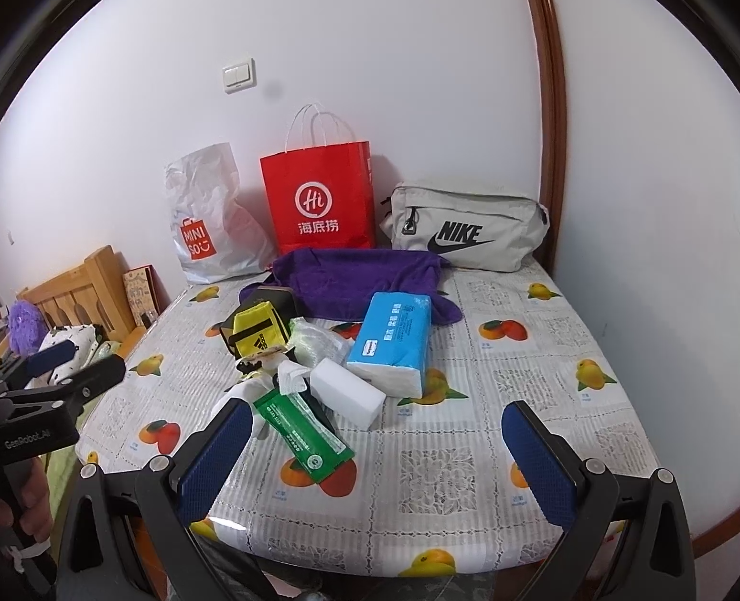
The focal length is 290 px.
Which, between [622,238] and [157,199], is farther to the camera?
[157,199]

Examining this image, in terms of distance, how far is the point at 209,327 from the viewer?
1.683 feet

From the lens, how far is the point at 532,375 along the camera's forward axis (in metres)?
0.353

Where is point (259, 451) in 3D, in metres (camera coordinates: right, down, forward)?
(-0.130, 0.174, 0.293)

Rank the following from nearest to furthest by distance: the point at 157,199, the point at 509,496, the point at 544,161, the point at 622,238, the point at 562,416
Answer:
the point at 509,496 < the point at 562,416 < the point at 622,238 < the point at 544,161 < the point at 157,199

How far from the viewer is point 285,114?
2.019ft

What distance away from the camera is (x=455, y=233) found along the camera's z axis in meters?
0.591

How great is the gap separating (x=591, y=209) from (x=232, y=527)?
0.860 metres

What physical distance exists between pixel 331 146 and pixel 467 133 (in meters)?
0.351

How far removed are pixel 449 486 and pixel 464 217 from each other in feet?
1.676

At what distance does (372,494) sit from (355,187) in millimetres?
554

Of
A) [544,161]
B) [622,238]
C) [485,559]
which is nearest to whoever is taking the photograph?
[485,559]

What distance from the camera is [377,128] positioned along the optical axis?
638mm

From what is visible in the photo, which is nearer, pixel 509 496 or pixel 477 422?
pixel 509 496

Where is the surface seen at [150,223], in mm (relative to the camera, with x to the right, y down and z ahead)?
(-729, -268, 753)

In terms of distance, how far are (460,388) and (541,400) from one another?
0.111 metres

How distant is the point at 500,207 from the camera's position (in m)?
0.570

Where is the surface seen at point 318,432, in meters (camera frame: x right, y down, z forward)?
(-0.058, 0.146, 0.300)

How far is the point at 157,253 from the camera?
2.655ft

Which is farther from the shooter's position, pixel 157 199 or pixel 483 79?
pixel 157 199

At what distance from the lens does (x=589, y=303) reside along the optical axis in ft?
1.867

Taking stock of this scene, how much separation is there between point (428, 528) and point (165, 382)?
442mm

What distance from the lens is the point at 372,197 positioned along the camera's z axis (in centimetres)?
67.5
